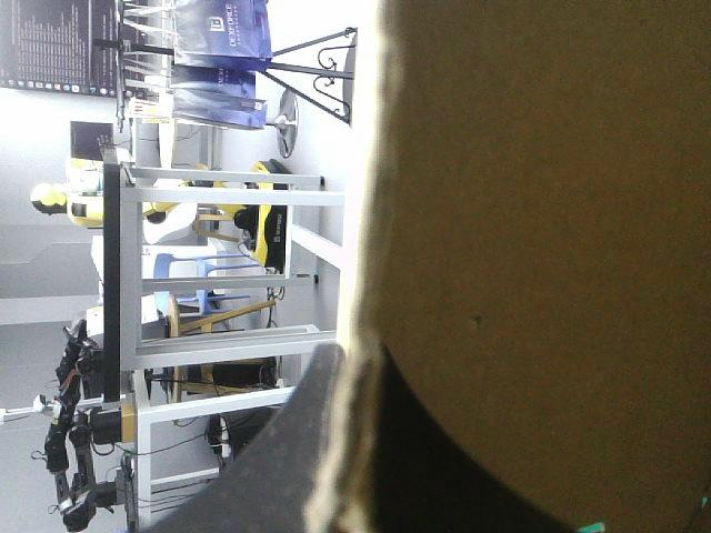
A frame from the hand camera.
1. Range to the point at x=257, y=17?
2.5 m
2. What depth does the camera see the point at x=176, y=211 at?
4.8 m
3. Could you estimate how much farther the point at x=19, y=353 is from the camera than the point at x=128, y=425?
2.7 m
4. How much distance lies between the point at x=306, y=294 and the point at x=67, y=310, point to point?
3.3 m
